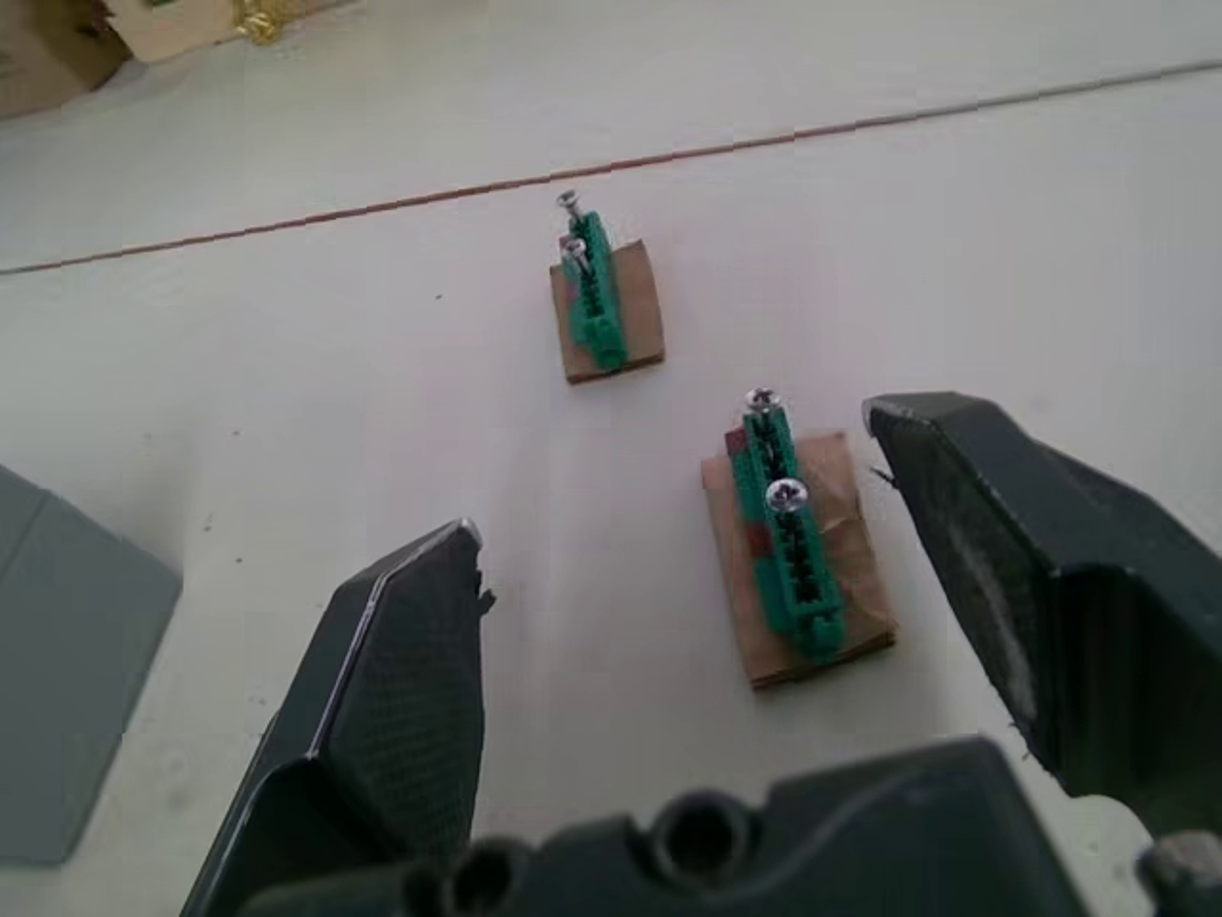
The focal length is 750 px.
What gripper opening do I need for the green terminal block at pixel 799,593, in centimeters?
That'd be about 1.2 cm.
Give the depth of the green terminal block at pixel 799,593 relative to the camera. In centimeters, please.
The camera is 12.4 cm from the green terminal block at pixel 799,593.
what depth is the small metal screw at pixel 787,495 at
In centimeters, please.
It's roughly 13.2 cm from the lens.
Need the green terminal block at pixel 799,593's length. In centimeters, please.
Approximately 4.6 cm.
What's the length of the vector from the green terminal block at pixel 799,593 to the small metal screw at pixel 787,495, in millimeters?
About 18 mm.
